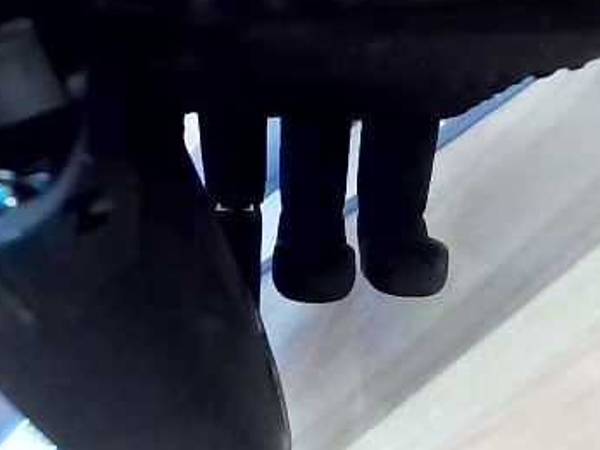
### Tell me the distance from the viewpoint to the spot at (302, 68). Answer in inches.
2.4

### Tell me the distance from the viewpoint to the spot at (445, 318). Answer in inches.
4.9

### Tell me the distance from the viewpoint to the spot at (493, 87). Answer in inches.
2.7

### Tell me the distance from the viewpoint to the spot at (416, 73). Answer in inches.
2.5

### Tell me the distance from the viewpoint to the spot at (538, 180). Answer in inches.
5.2

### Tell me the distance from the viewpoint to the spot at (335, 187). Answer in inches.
4.9

